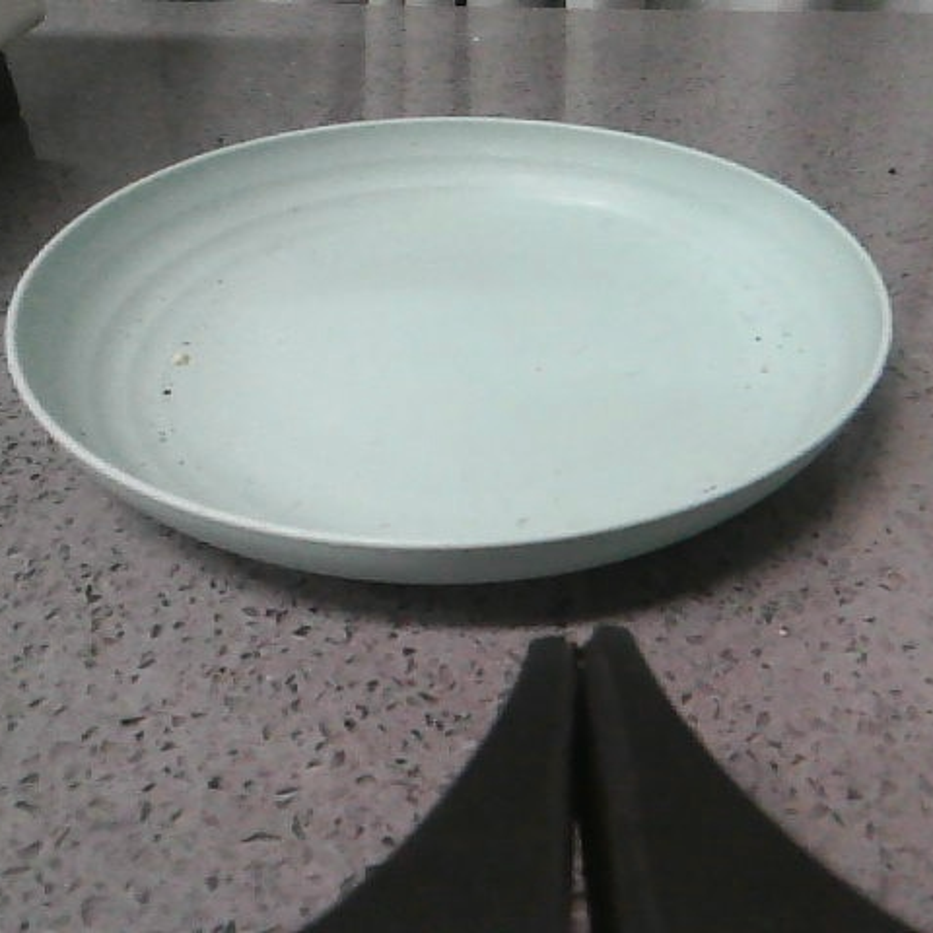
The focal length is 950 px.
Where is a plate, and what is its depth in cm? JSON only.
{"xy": [442, 333], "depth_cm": 25.4}
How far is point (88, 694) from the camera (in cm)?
16.4
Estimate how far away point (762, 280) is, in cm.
27.0
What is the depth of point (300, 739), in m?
0.159
